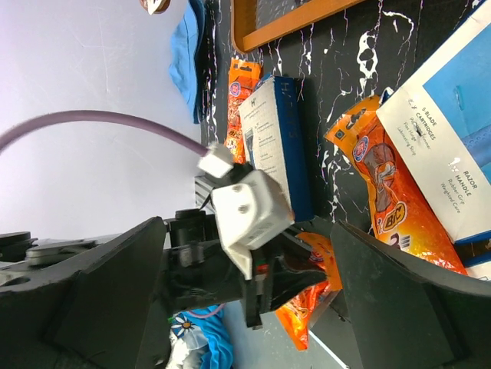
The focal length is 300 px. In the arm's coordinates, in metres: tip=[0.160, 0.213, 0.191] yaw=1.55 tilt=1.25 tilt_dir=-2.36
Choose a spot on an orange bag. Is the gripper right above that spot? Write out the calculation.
Orange bag: at (244, 73)
Going straight down, the gripper lands at: (432, 201)
Error right in the image ≈ -0.338 m
Error up in the image ≈ 0.154 m
Image right, in the arm's axes = (cos(yaw), sin(yaw)) = (cos(1.55), sin(1.55)) = (0.021, 1.000)
Image up, in the arm's axes = (-sin(yaw), cos(yaw)) = (-1.000, 0.021)
Move = error right × image right + error up × image up = -0.338 × (0.021, 1.000) + 0.154 × (-1.000, 0.021) = (-0.161, -0.335) m
Target = tip + move = (0.160, 0.213) + (-0.161, -0.335) = (-0.001, -0.122) m
Length of the move = √((-0.161)² + (-0.335)²) = 0.372 m
Lined up (within 0.02 m)? 0.372 ≥ 0.02, so no
